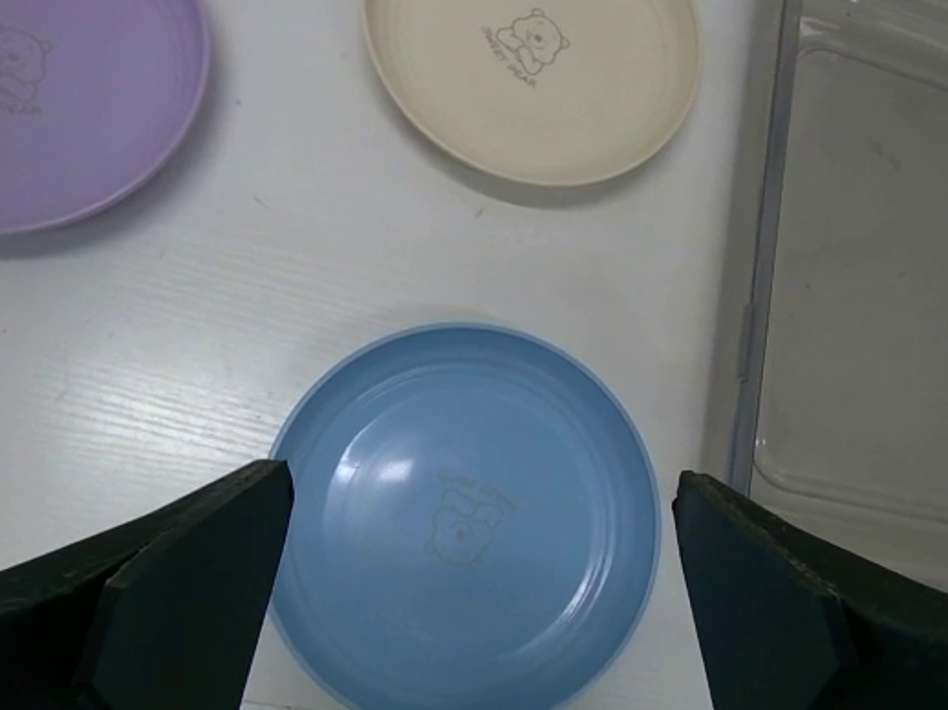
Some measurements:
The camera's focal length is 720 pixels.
To centre the lilac plate near (64,64), which direction would be productive to pan, right or left? left
Which thirds line could the lilac plate near (64,64) reach without crossing the centre of the frame: right or left? left
